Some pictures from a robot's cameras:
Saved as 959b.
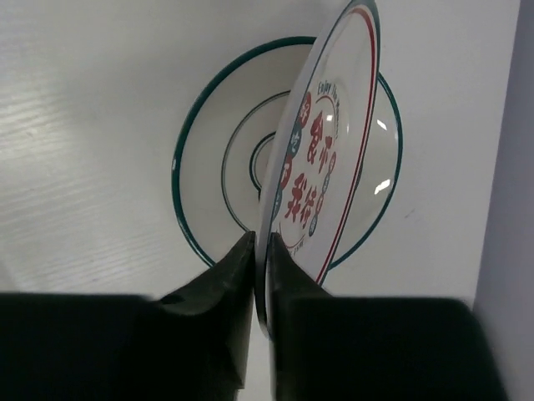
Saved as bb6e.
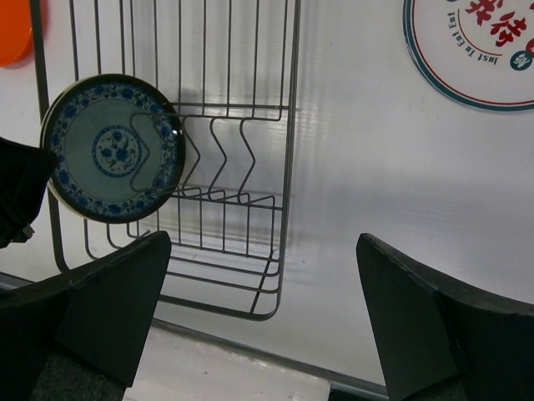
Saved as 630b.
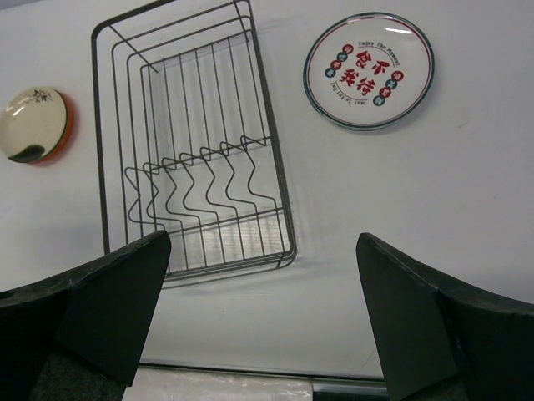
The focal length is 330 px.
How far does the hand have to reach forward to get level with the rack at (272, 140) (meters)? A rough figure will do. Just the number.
0.31
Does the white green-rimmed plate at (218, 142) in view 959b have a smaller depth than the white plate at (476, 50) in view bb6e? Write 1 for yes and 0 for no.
1
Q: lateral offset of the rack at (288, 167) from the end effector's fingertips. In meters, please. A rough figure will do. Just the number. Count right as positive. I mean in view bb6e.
0.02
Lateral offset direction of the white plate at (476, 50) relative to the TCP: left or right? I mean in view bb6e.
right
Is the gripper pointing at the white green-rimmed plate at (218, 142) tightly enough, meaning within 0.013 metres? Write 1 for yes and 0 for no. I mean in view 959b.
0
